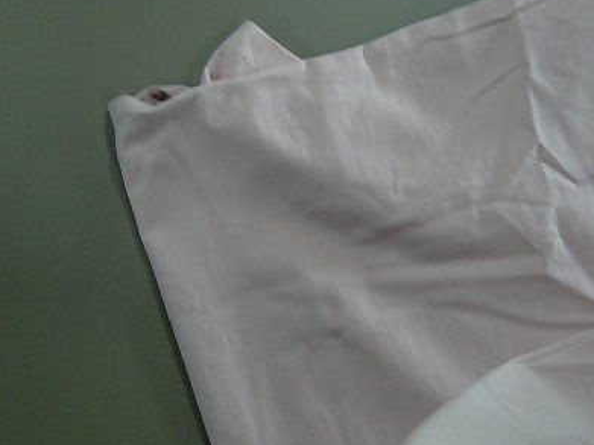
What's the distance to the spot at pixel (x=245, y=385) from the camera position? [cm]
33.0 cm.
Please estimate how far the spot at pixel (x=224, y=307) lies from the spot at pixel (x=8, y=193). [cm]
11.4 cm.
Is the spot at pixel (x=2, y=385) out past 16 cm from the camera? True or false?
True.
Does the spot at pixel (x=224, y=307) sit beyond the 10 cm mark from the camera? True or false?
True.
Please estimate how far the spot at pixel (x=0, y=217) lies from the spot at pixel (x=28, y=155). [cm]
3.1 cm.
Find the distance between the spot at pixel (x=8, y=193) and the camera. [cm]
33.8 cm.
